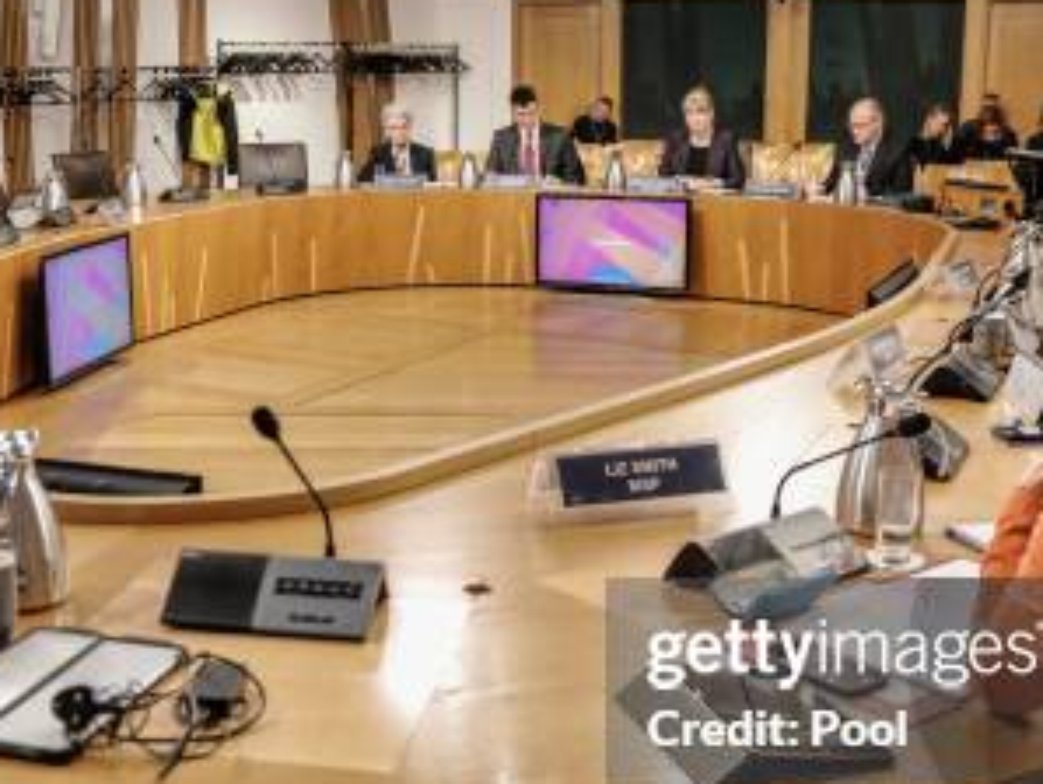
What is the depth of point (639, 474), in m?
2.312
